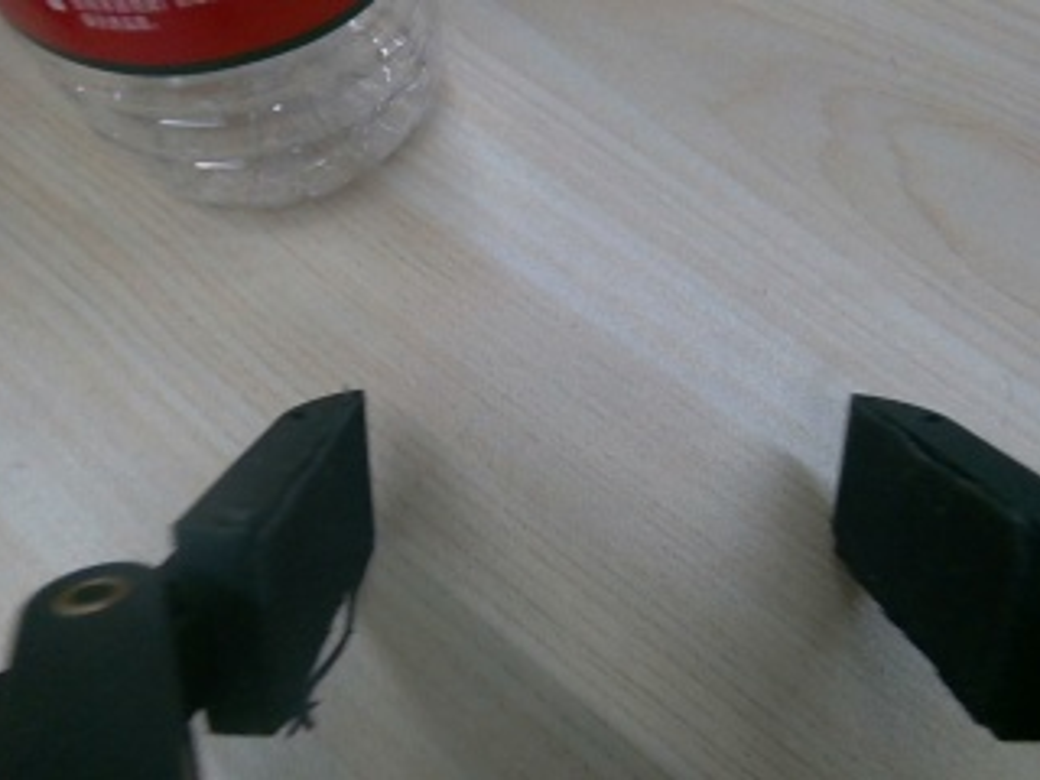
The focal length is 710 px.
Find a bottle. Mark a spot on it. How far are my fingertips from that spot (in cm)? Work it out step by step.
Where the fingertips would meet: pixel (597, 430), depth ≈ 11.2 cm
Bottle: pixel (261, 95), depth ≈ 9.8 cm
Forward = object depth - fingertip depth = 9.8 - 11.2 = -1.4 cm
Right of the fingertips ≈ -4.8 cm
Down from the fingertips ≈ -4.7 cm
Distance = √(forward² + right² + down²) = √((-1.4)² + (-4.8)² + (-4.7)²) = 6.9 cm
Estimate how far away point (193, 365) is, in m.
0.12
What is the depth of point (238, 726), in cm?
6.3
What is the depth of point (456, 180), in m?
0.13
